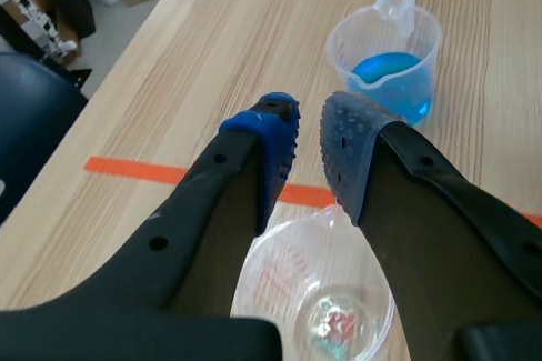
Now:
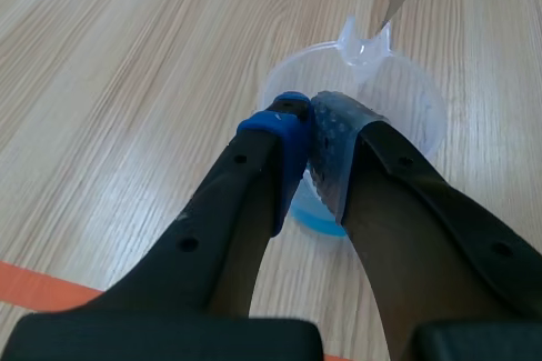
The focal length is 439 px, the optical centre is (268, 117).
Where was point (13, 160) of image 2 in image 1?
[185, 116]
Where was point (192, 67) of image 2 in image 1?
[289, 47]
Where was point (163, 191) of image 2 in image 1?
hidden
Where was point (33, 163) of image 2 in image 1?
[197, 117]
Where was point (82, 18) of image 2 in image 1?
[213, 28]
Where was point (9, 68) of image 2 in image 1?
[173, 66]
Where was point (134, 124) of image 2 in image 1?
[255, 87]
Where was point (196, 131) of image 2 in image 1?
[295, 85]
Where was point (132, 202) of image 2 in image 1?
hidden
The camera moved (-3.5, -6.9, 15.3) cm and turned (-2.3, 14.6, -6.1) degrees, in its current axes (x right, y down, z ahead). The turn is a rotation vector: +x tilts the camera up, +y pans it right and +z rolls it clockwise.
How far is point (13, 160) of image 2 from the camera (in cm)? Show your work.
Same point in image 1: (185, 116)
Lens distortion: small
With the camera's turn undone = (185, 116) rotated by (2.3, -14.6, 6.1) degrees = (62, 82)
Disparity in y = 82 - 160 = -78 px
Pixels from centre = 82 - 117 = -35 px
Depth = (focal length × move down - pixels from centre × move ahead) / disparity = (439 × (-6.9) - (-35) × 15.3) / (-78) = (-3029.1 - (-535.5)) / (-78) = -2493.6 / (-78) = 32.0 cm
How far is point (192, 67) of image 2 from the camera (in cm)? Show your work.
Same point in image 1: (289, 47)
Lens distortion: small
With the camera's turn undone = (289, 47) rotated by (2.3, -14.6, 6.1) degrees = (184, 24)
Disparity in y = 24 - 67 = -43 px
Pixels from centre = 24 - 117 = -93 px
Depth = (focal length × move down - pixels from centre × move ahead) / disparity = (439 × (-6.9) - (-93) × 15.3) / (-43) = (-3029.1 - (-1422.9)) / (-43) = -1606.2 / (-43) = 37.4 cm
